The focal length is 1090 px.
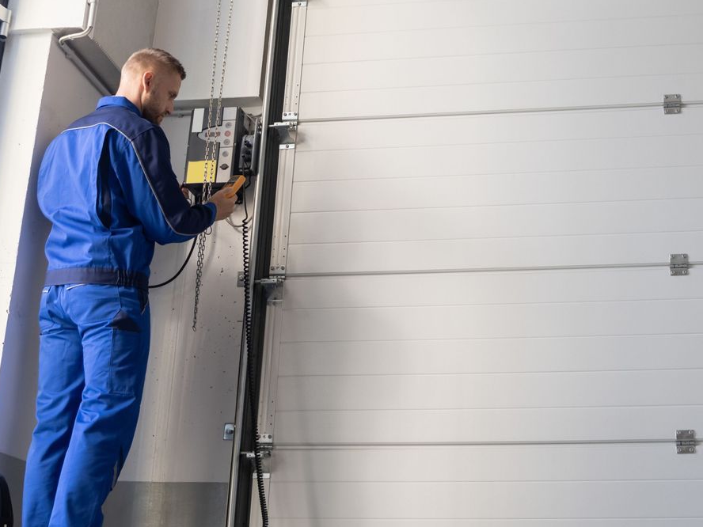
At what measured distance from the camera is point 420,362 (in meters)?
4.96

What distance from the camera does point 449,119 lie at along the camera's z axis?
5239 mm

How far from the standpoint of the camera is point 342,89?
5406mm

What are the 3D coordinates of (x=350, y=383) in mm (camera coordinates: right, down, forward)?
(1, 543, 5019)

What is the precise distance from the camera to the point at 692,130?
16.2 ft

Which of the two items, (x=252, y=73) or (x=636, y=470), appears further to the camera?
(x=252, y=73)

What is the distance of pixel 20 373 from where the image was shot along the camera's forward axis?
487cm

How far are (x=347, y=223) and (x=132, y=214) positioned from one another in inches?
45.2

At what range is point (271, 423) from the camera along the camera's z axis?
5039mm

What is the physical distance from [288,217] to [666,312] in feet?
6.06

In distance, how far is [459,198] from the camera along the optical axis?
513 cm

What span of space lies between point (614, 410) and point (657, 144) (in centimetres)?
126

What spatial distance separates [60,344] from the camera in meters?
4.38

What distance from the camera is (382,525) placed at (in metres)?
4.82

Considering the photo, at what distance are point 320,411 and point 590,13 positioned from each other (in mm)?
2317

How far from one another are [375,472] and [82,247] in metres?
1.60

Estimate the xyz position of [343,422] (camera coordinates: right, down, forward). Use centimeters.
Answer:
(-3, 71, 497)

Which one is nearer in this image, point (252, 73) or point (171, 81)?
point (171, 81)

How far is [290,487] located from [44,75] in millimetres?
2142

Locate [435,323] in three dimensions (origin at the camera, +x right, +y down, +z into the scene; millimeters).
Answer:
(386, 273, 4993)
